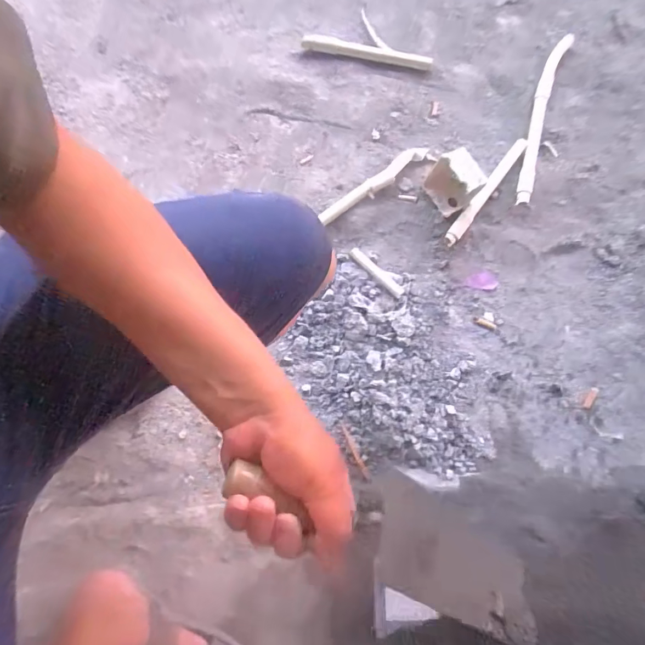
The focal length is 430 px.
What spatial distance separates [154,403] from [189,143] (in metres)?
0.465

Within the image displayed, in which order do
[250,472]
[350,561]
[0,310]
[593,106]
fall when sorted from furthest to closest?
[593,106]
[350,561]
[0,310]
[250,472]

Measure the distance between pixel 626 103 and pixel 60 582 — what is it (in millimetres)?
1191

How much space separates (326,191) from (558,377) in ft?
1.631

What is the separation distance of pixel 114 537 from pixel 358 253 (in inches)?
22.53

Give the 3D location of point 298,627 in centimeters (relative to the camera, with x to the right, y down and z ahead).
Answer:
(-3.2, 40.9, 57.0)

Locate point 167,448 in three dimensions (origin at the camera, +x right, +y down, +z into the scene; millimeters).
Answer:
(-242, 196, 661)

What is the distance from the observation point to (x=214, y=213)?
1.268ft

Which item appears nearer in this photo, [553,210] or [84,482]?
[84,482]

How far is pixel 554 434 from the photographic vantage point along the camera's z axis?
2.198 feet

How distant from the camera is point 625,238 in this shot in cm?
72.3

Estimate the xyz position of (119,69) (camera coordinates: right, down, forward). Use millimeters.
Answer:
(-390, -486, 817)

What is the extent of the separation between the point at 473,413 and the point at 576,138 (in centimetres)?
53.2

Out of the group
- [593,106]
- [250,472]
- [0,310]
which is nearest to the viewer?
[250,472]

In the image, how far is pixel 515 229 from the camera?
2.392ft

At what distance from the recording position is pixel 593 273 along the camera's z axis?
0.720 meters

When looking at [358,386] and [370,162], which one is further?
[370,162]

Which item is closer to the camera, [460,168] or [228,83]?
[460,168]

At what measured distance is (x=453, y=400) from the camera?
2.233ft

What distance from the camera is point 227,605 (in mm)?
586

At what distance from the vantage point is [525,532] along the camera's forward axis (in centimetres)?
61.5

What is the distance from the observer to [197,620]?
1.886 ft

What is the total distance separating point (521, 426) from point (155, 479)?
1.887 ft
